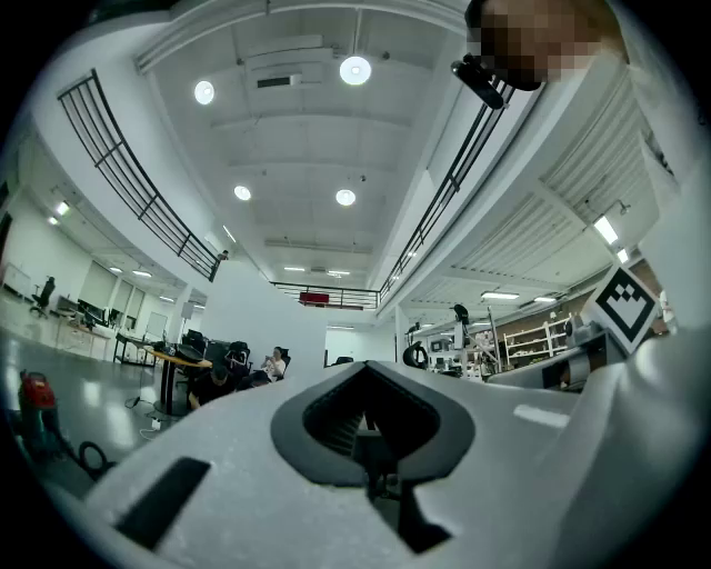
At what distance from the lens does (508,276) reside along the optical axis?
284.8cm

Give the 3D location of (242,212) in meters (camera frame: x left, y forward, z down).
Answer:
(4.629, 5.628, -2.790)

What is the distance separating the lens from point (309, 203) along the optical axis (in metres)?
5.621

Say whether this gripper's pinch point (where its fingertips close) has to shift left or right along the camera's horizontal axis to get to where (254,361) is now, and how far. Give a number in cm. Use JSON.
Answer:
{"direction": "left", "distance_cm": 264.4}

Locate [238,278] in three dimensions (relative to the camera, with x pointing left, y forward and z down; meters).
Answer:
(3.725, 4.536, -0.135)

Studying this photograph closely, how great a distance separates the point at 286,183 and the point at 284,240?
299.7 cm

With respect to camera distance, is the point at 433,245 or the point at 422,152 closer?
the point at 433,245

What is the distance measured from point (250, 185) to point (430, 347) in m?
6.928

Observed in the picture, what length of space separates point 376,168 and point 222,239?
7037mm

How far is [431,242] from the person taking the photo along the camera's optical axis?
2.317m

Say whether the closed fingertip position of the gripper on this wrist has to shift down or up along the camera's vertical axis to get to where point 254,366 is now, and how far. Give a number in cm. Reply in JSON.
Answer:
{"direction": "down", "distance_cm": 205.0}

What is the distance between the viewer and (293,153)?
3.987 metres

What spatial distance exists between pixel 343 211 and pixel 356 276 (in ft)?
15.117

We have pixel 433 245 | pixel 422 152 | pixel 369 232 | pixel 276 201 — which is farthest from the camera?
pixel 369 232

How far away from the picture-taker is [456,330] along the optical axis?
1832 mm

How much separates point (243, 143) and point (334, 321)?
6.522 metres

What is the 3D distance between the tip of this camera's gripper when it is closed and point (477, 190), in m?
2.091

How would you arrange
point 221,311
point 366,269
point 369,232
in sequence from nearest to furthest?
point 221,311 < point 369,232 < point 366,269

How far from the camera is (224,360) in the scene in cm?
297.4

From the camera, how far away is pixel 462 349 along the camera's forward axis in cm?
166.5

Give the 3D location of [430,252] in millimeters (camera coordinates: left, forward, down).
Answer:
(-1132, 2525, -475)

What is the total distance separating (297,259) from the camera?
8631mm

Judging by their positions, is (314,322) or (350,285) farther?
(350,285)

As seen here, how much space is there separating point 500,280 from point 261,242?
9015 mm

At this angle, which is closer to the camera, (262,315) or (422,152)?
(422,152)

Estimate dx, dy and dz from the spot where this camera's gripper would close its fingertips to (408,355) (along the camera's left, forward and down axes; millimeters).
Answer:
(-329, 966, 444)

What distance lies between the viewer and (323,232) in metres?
6.931
